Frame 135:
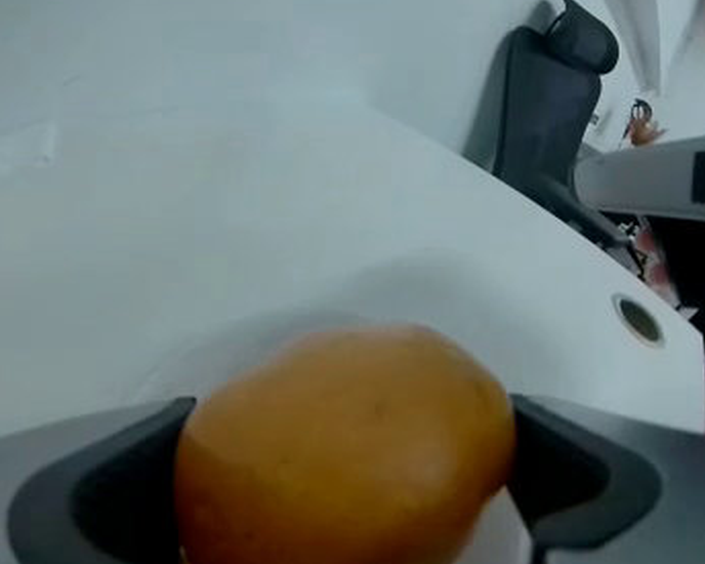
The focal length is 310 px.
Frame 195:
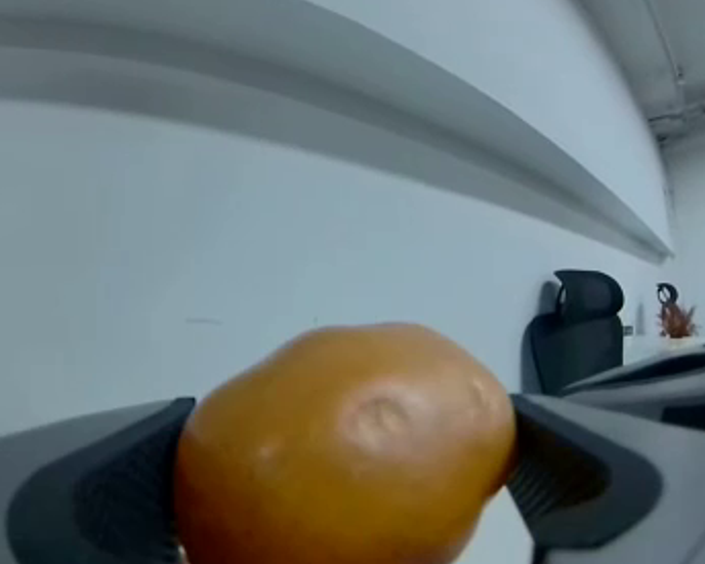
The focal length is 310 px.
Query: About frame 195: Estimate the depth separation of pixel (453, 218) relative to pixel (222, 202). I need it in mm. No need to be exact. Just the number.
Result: 254
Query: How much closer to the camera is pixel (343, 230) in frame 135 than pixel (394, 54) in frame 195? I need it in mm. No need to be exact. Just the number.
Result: 201
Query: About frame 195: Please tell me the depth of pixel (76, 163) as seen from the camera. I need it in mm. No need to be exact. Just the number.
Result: 313
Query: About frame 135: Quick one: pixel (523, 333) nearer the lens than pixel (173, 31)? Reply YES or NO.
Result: YES.
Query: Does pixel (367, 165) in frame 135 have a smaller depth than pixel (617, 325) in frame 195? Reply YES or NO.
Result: YES.
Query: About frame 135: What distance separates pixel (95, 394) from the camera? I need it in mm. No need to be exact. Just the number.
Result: 108
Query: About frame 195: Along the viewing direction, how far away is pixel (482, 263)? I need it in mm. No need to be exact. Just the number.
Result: 722
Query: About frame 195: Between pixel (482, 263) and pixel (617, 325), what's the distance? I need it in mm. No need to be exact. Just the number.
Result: 690
